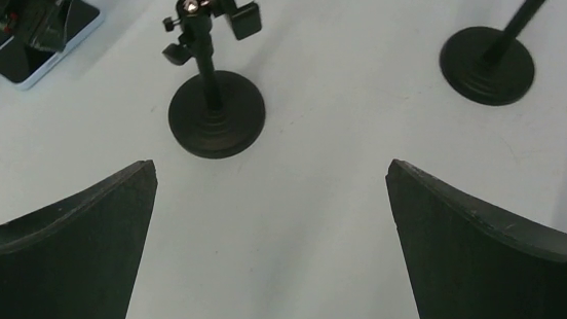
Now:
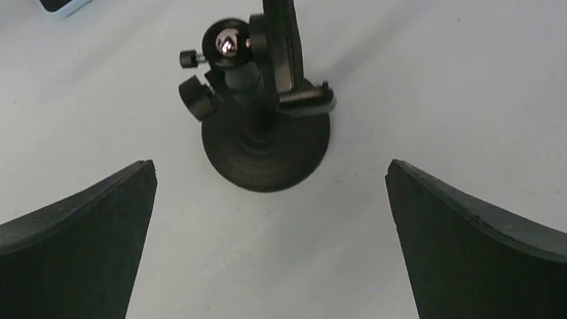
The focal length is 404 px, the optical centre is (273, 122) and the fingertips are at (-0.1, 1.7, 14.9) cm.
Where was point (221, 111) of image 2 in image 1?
[182, 94]
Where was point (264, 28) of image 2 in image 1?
out of view
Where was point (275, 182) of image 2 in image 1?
[230, 145]
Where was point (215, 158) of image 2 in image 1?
[180, 134]
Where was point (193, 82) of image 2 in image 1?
[172, 46]
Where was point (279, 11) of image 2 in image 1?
out of view
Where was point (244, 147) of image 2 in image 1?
[202, 123]
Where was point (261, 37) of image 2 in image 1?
out of view
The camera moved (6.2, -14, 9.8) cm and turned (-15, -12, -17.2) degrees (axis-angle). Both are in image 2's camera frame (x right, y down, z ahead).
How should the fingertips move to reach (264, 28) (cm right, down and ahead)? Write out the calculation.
Match in image 1: out of view, so can't triangulate
Estimated depth ≈ 18.1 cm
Right of the camera = (x - centre x) · depth / focal length = (264 - 273) · 18.1 / 404 = -0.4 cm
Down from the camera = (y - centre y) · depth / focal length = (28 - 122) · 18.1 / 404 = -4.2 cm
Offset = (right, down, depth) - fingertips = (-0.4, -4.2, 18.1) - (-0.1, 1.7, 14.9) = (-0.3, -5.9, 3.2) cm
Between the fingers? no
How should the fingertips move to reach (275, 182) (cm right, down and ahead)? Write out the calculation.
Match in image 1: (230, 145)
Lens distortion: small
Corrected for the turn = (230, 145) rotated by (15, 12, 17.2) degrees = (325, 38)
Shift in y = 38 - 182 = -144 px
Pixels from centre = 38 - 122 = -84 px
Depth = (focal length · move down - pixels from centre · move ahead) / shift = (404 · (-14) - (-84) · 9.8) / (-144) = (-5656 - (-823.2)) / (-144) = -4832.8 / (-144) = 33.6 cm
Right of the camera = (x - centre x) · depth / focal length = (275 - 273) · 33.6 / 404 = 0.2 cm
Down from the camera = (y - centre y) · depth / focal length = (182 - 122) · 33.6 / 404 = 5.0 cm
Offset = (right, down, depth) - fingertips = (0.2, 5.0, 33.6) - (-0.1, 1.7, 14.9) = (0.3, 3.3, 18.7) cm
Between the fingers? no
